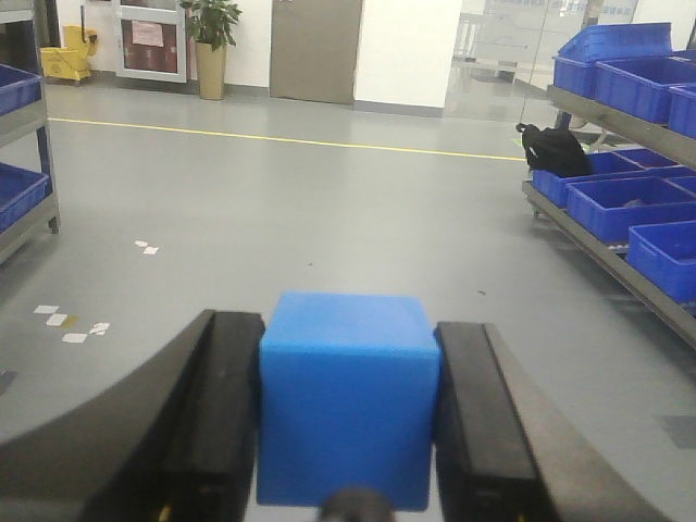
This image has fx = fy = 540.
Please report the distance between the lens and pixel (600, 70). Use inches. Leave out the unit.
90.5
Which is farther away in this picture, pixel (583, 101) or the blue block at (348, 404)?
pixel (583, 101)
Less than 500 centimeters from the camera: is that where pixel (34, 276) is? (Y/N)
Y
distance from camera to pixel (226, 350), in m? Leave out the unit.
0.102
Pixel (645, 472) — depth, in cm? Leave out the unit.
140.7
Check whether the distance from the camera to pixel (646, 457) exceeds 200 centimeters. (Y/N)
N
